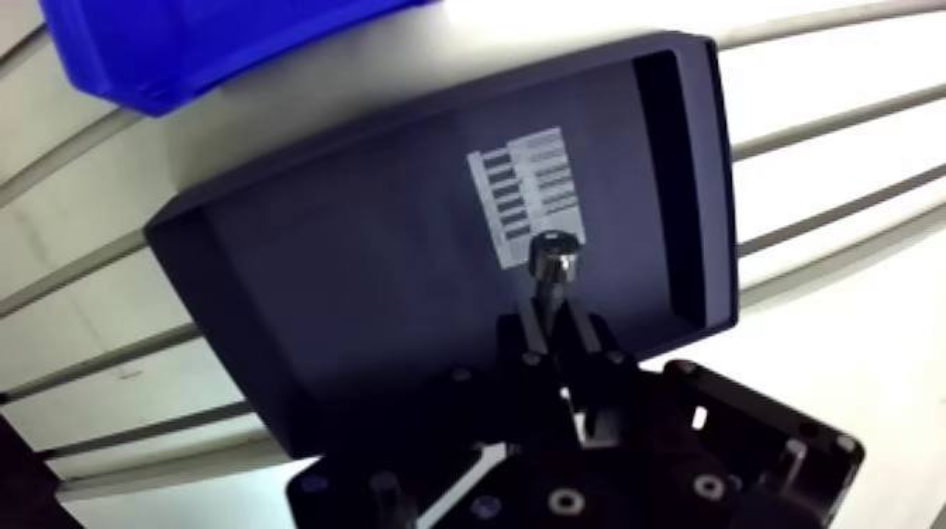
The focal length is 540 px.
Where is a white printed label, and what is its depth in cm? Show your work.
Location: (524, 194)
Endpoints: (484, 212), (573, 185)
Span in the image = √((573 − 484)² + (212 − 185)²) = 93 px
Real span ≈ 3.6 cm
Depth = focal length × real span / span in the image = 540 × 3.6 / 93 = 20.9 cm
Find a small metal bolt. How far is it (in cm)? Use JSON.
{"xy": [553, 258], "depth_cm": 16.2}
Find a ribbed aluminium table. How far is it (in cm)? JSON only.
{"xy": [845, 183], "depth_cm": 21.6}
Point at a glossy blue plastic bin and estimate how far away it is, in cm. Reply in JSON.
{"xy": [197, 44], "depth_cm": 15.5}
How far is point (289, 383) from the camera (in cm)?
23.2
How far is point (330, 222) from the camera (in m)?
0.202
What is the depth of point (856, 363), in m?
0.262
